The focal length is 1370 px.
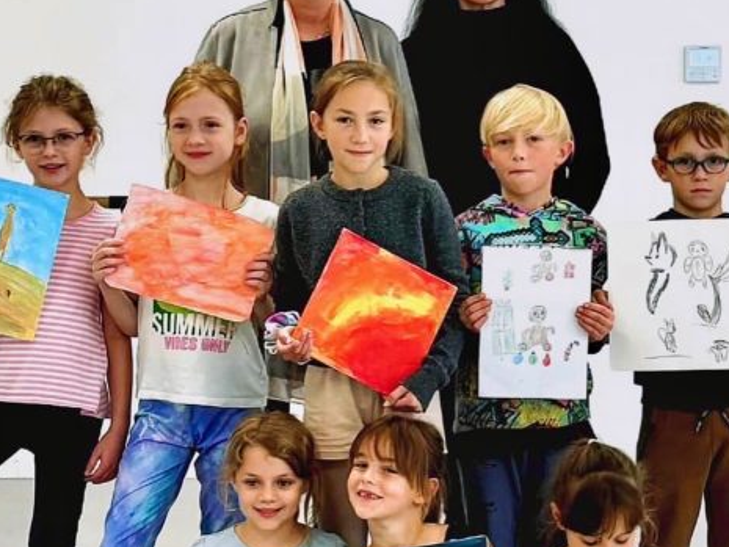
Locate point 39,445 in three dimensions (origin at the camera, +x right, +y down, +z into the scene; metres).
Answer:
(-0.61, 0.33, 2.60)

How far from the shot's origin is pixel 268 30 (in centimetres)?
286

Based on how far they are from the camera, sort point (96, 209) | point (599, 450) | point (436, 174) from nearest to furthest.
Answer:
point (599, 450) < point (96, 209) < point (436, 174)

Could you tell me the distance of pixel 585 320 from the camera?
2.48 metres

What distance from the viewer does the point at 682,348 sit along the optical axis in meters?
2.54

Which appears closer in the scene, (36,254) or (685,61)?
(36,254)

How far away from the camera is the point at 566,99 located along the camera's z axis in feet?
11.5

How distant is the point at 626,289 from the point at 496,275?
264 mm

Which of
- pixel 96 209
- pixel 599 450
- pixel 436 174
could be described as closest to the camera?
pixel 599 450

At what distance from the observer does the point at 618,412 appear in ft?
16.4

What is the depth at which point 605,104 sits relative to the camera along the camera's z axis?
493 cm

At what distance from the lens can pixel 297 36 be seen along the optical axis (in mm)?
2842

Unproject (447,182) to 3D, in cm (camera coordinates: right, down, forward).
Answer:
(21, -23, 352)

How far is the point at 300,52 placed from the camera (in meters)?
2.83

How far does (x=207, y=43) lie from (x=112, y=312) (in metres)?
0.64

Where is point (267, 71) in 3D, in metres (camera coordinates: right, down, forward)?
(-0.20, -0.42, 2.83)

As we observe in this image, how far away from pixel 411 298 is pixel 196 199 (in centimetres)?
47

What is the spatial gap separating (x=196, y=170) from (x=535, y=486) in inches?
33.8

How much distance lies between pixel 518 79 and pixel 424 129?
0.27 m

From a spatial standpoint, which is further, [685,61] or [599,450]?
[685,61]

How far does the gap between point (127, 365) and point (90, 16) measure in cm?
277

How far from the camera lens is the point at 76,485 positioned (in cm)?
261
